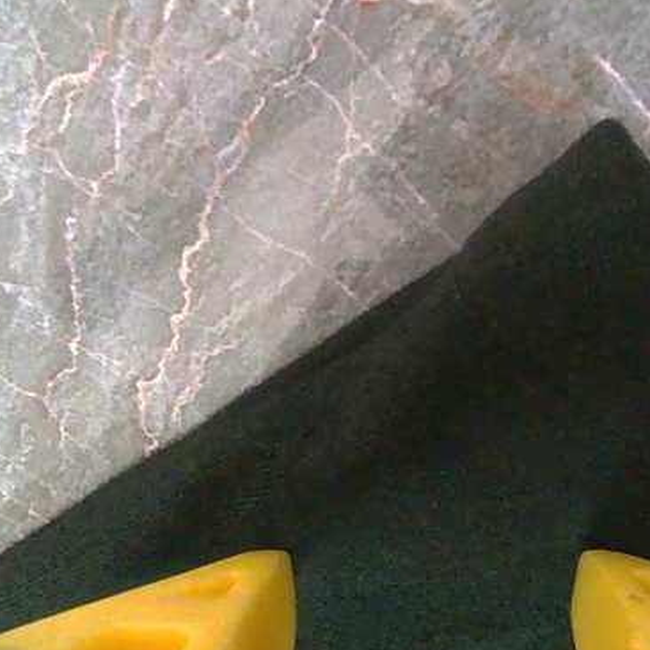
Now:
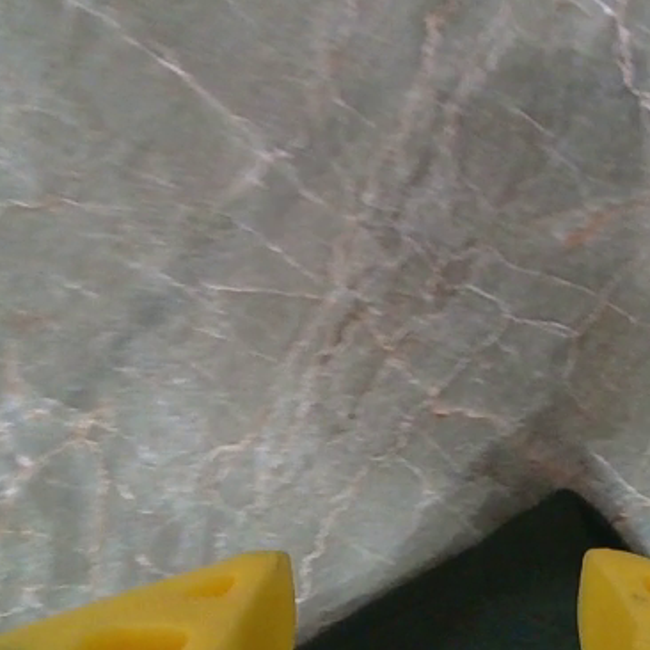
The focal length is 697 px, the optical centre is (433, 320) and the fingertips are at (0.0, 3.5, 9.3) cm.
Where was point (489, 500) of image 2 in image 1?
[440, 145]
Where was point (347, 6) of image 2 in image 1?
out of view
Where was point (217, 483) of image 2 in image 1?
[58, 138]
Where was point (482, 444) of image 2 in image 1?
[430, 52]
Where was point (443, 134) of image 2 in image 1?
out of view
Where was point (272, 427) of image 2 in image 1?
[129, 39]
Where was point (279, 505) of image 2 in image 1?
[144, 168]
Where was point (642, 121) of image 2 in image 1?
out of view
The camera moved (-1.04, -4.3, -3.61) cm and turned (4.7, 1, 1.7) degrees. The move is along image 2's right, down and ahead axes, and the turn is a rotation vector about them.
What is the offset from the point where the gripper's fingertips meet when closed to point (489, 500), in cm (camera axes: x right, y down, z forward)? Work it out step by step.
In image 1: (440, 145)
Lens distortion: small
With the camera's turn undone = (440, 145) rotated by (-4.7, -1, -1.7) degrees = (424, 205)
Parallax in y = 205 - 500 = -295 px
Pixels from centre = 205 - 320 = -115 px
Depth = (focal length * move down - pixels from centre * move ahead) / parallax = (697 * (-4.3) - (-115) * (-3.61)) / (-295) = (-2997.1 - 415.15) / (-295) = -3412.25 / (-295) = 11.6 cm
Right of the camera = (x - centre x) * depth / focal length = (489 - 433) * 11.6 / 697 = 0.9 cm
Down from the camera = (y - centre y) * depth / focal length = (500 - 320) * 11.6 / 697 = 3.0 cm
From the fingertips = (right, down, depth) - fingertips = (0.9, 3.0, 11.6) - (0.0, 3.5, 9.3) = (0.9, -0.5, 2.3) cm
Would the fingertips close on that exact spot? no
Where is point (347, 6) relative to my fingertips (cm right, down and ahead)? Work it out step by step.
In image 1: out of view, so can't triangulate
Estimated depth: about 9.9 cm
Right of the camera = (x - centre x) * depth / focal length = (347 - 433) * 9.9 / 697 = -1.2 cm
Down from the camera = (y - centre y) * depth / focal length = (6 - 320) * 9.9 / 697 = -4.5 cm
From the fingertips = (right, down, depth) - fingertips = (-1.2, -4.5, 9.9) - (0.0, 3.5, 9.3) = (-1.2, -8.0, 0.6) cm
Would the fingertips close on that exact spot? no
